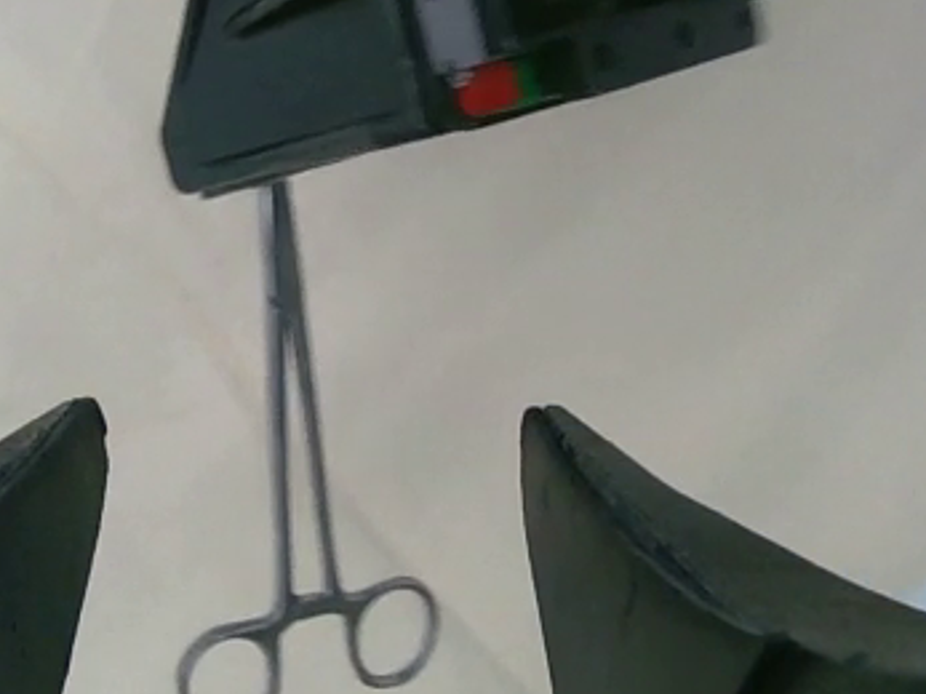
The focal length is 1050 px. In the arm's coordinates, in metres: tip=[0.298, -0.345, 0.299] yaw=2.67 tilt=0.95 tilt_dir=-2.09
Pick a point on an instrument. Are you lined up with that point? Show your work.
Instrument: pixel (361, 604)
Where the gripper would land if lowered straight down: (307, 390)
Error right in the picture ≈ 0.022 m
Error up in the picture ≈ -0.085 m
Picture right, in the arm's axes = (cos(yaw), sin(yaw)) = (cos(2.67), sin(2.67)) = (-0.891, 0.454)
Picture up, in the arm's axes = (-sin(yaw), cos(yaw)) = (-0.454, -0.891)
Move = error right × picture right + error up × picture up = 0.022 × (-0.891, 0.454) + (-0.085) × (-0.454, -0.891) = (0.019, 0.086) m
New position = tip + move = (0.298, -0.345) + (0.019, 0.086) = (0.317, -0.259) m
Distance to move = √(0.019² + 0.086²) = 0.088 m
Lined up (within 0.02 m)? 0.088 ≥ 0.02, so no
